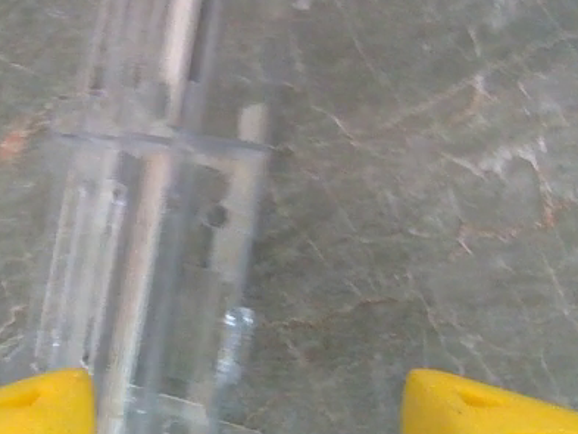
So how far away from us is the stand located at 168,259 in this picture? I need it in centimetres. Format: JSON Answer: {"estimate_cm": 23.4}
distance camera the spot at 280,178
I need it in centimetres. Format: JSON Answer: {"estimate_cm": 22.8}
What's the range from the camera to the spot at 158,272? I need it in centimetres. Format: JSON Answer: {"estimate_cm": 23.4}
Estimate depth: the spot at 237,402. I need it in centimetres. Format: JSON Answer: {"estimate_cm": 22.9}
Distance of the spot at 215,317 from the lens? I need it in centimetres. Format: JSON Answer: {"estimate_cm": 23.1}
